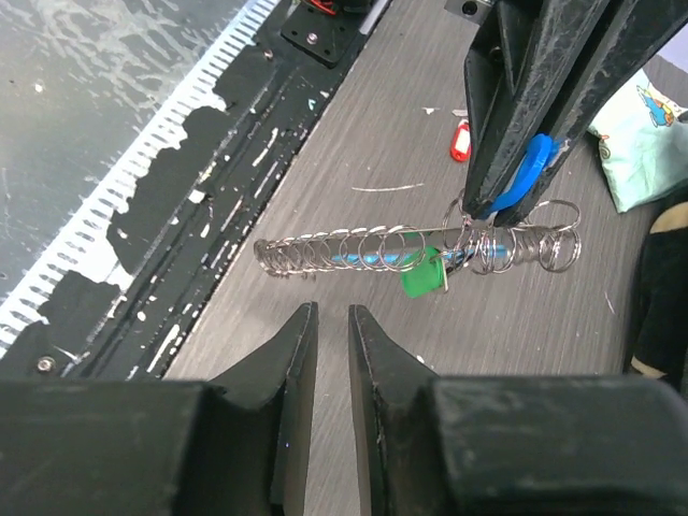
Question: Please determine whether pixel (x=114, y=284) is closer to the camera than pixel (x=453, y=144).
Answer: yes

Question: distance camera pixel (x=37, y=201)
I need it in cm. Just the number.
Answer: 34.2

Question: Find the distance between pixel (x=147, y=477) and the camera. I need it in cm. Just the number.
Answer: 3.0

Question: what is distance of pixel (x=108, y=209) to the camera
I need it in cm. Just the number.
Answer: 35.4

